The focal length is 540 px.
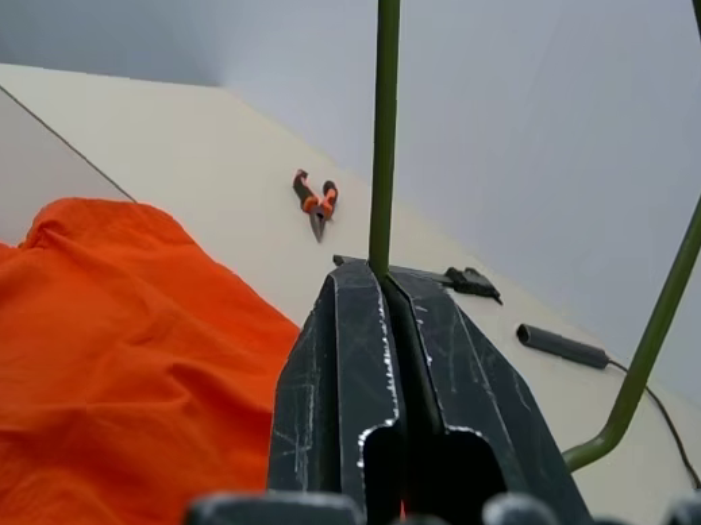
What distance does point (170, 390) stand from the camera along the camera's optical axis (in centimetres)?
25.3

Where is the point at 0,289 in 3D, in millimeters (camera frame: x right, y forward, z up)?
(-181, 272, -14)

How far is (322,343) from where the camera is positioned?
0.072 m

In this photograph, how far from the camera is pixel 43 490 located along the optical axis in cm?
19.5

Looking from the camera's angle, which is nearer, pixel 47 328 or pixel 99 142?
pixel 47 328

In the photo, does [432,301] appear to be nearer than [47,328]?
Yes

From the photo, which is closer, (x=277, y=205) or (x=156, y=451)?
(x=156, y=451)

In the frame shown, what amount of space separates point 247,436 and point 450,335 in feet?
0.705

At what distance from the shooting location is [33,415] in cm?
20.9

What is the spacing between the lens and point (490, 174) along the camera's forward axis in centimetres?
66.3

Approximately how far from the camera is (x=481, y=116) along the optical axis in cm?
65.5

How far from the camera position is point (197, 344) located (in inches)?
12.02

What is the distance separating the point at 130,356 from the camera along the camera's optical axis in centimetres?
26.6

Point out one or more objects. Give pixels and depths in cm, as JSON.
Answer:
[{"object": "cabled stick", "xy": [561, 347], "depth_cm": 55.9}]

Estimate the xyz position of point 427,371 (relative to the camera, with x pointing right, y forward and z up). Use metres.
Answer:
(0.010, 0.066, -0.013)

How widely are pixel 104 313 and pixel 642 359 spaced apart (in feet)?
0.860

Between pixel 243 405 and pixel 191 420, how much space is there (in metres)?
0.035

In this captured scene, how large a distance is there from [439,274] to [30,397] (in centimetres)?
44.6
